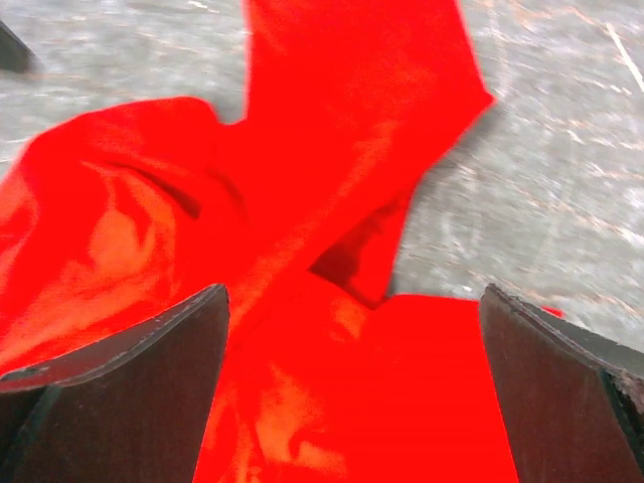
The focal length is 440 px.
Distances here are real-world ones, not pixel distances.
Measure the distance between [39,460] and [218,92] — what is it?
0.337 meters

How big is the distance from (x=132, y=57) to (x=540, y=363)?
410 millimetres

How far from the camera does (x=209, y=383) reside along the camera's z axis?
13.1cm

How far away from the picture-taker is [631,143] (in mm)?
277

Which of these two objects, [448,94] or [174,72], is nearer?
[448,94]

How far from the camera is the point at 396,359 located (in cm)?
28.2

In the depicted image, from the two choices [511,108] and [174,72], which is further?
[174,72]

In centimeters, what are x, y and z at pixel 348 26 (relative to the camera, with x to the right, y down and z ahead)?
(2.1, -16.9, 34.1)

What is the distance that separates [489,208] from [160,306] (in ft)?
0.798

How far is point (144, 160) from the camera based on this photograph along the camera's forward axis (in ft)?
1.133

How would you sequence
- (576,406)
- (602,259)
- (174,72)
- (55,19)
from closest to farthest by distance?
(576,406) < (602,259) < (174,72) < (55,19)

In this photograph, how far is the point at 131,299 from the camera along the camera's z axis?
0.325 metres

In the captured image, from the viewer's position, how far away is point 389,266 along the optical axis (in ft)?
0.975

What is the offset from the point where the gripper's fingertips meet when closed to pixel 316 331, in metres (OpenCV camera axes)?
(-0.014, 0.042, 0.136)

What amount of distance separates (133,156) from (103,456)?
0.311 metres

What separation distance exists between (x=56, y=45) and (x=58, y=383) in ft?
1.458

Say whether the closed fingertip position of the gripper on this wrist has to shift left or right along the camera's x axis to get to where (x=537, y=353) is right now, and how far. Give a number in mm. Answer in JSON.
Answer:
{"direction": "right", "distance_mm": 39}

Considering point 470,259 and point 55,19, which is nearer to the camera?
point 470,259

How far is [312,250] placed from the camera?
0.852ft

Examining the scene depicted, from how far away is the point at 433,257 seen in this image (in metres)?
0.295

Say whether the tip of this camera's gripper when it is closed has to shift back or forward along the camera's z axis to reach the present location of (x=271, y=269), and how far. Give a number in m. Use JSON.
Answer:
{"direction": "forward", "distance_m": 0.114}

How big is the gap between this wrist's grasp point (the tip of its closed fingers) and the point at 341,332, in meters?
0.137

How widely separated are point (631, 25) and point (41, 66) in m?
0.489

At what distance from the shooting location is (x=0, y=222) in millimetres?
349

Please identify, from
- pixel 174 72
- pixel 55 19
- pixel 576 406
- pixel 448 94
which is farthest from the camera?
pixel 55 19

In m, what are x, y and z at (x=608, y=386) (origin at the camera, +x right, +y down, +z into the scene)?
(0.048, 0.025, 0.069)

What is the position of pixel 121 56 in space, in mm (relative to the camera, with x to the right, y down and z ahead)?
(-174, -161, 394)
